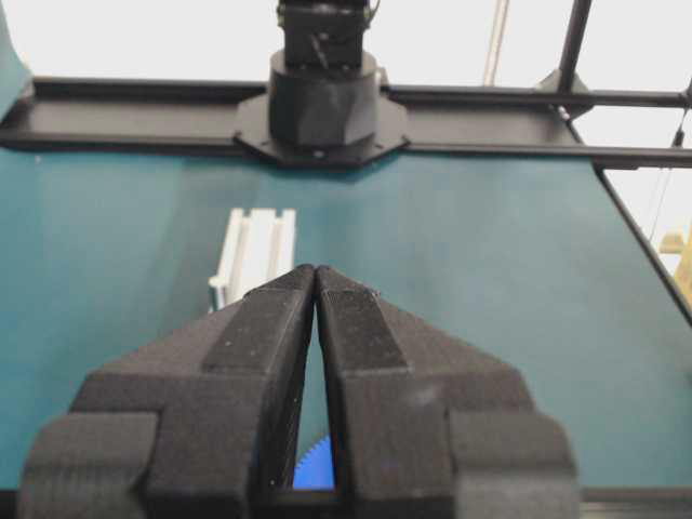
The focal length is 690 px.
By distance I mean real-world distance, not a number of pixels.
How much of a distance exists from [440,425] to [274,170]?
0.74 metres

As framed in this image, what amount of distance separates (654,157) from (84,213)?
2.219ft

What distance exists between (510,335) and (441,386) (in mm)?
490

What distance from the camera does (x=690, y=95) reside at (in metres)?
1.02

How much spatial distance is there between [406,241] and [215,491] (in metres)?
0.60

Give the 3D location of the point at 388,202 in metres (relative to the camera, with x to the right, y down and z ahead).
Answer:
(0.060, -0.057, 0.748)

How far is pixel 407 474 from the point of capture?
0.09m

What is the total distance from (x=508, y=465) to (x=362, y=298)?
57 mm

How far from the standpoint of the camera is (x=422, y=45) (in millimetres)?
1396

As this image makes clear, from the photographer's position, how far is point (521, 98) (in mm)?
1007

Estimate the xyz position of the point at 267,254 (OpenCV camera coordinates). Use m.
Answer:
(-0.055, 0.000, 0.574)

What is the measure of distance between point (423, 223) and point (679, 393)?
29.2 cm

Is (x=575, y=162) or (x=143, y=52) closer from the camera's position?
(x=575, y=162)

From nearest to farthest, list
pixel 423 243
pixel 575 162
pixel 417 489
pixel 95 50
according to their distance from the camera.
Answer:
1. pixel 417 489
2. pixel 423 243
3. pixel 575 162
4. pixel 95 50

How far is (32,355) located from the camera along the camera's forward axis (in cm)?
52.4

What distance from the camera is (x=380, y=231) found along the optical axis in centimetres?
69.4

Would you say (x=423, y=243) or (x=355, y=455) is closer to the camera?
(x=355, y=455)

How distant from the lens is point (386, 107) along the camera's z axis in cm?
93.6

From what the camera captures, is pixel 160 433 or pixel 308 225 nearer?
pixel 160 433

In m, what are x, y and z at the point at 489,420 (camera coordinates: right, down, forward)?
(0.020, 0.021, 0.089)

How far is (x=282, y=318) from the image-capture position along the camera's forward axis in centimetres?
12.0

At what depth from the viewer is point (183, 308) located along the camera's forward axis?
22.85 inches

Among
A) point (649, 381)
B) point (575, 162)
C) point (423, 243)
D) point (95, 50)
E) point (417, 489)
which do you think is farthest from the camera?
point (95, 50)
